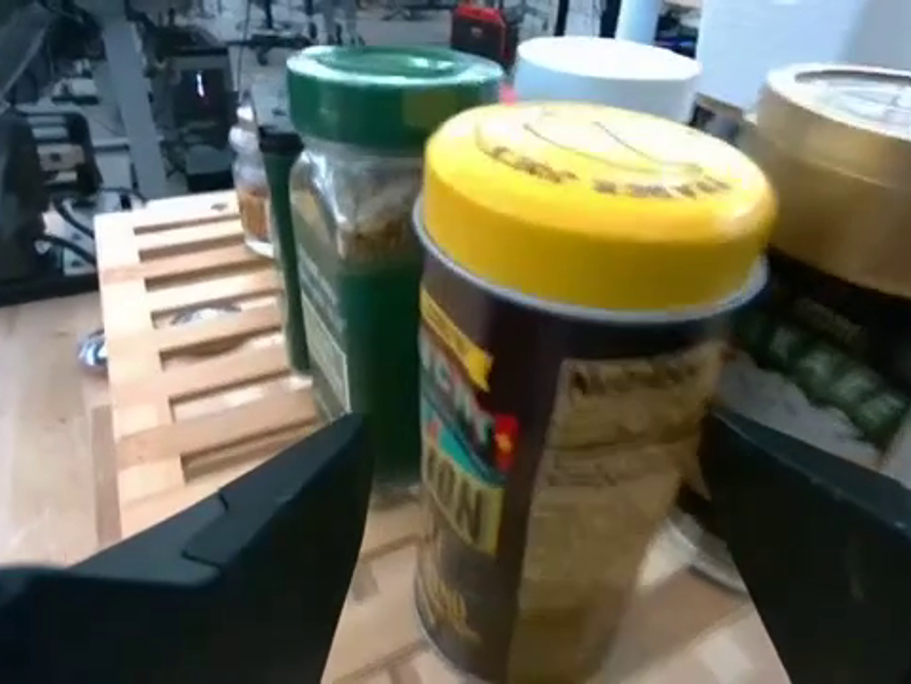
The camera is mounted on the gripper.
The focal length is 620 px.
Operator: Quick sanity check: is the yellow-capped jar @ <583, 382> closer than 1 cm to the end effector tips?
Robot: no
